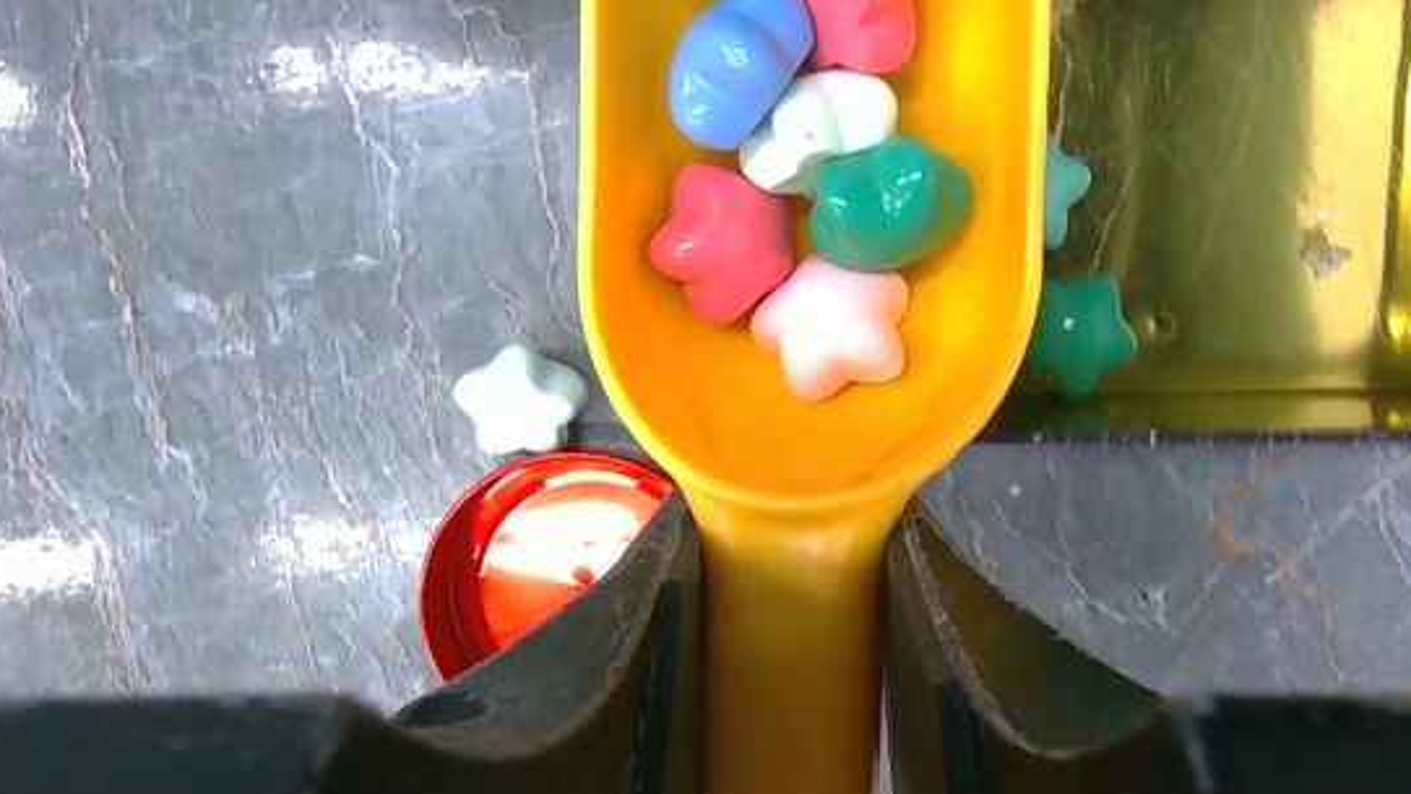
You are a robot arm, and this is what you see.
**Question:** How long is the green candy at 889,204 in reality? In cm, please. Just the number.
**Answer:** 2.3

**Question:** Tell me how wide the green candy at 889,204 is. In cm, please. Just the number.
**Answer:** 1.6

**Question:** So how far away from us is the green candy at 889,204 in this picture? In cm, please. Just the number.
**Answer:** 14.0

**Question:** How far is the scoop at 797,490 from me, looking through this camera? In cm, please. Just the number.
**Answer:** 12.5

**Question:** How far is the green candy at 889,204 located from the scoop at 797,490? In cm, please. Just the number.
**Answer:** 4.3

